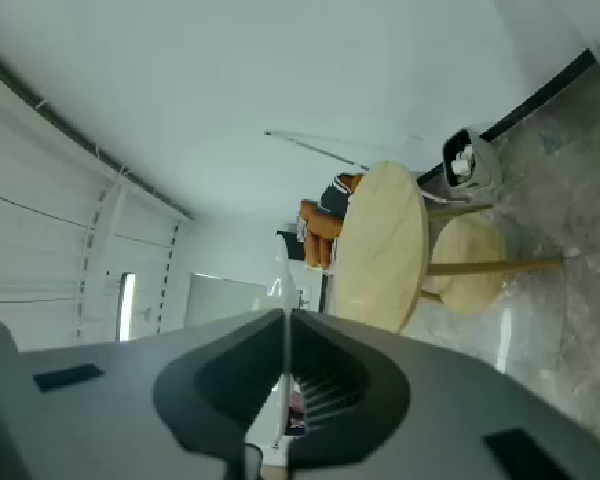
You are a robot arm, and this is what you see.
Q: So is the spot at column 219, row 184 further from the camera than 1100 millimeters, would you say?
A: yes
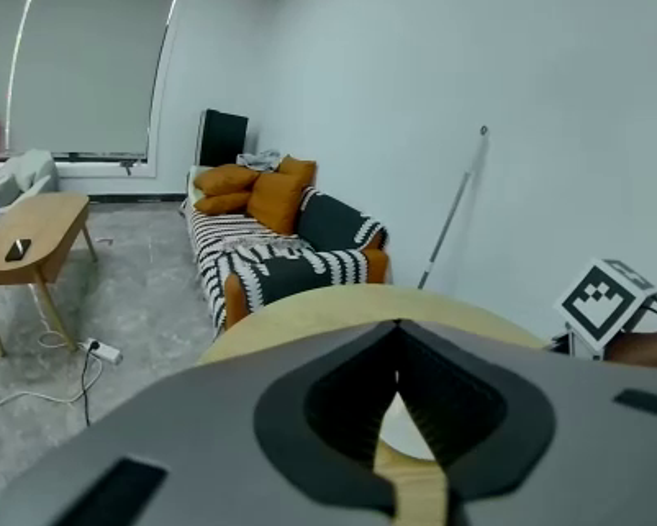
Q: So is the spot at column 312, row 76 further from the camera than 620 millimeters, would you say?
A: yes
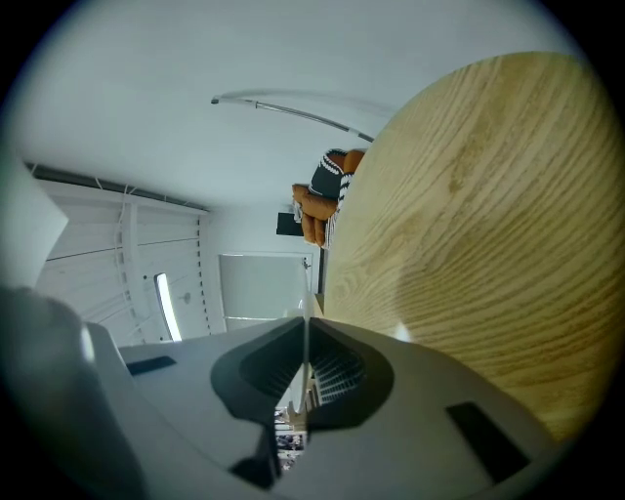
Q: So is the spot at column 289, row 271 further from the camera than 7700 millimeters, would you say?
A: no
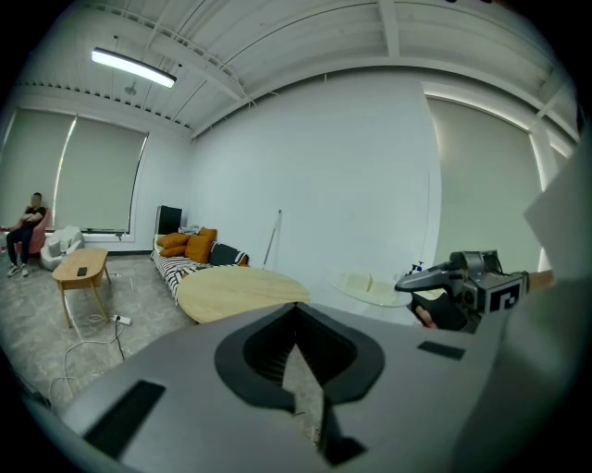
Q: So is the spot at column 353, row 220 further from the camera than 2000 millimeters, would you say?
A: no
